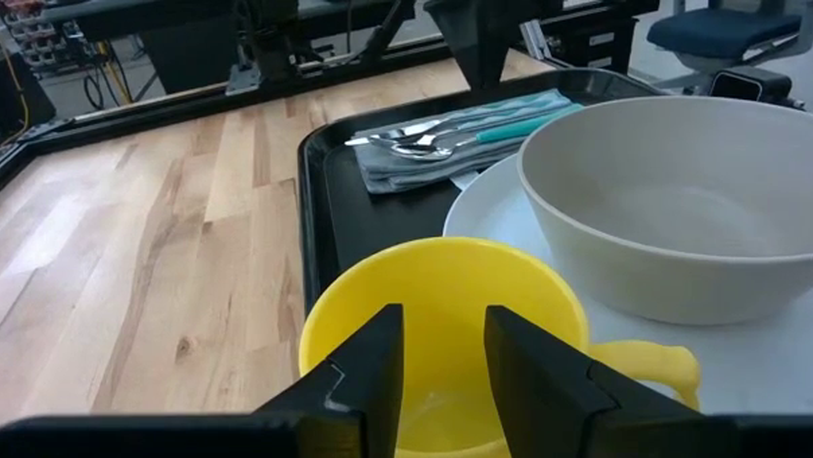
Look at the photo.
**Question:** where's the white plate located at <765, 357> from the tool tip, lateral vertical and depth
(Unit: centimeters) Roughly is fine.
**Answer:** Right: 16cm, down: 6cm and forward: 8cm.

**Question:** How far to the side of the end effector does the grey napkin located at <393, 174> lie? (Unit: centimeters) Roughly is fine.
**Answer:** Left: 2cm.

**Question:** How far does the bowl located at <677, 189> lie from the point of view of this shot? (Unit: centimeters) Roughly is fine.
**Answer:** Roughly 29cm.

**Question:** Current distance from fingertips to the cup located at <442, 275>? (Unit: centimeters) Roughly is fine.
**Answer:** Roughly 7cm.

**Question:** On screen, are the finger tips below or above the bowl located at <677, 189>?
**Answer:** Below.

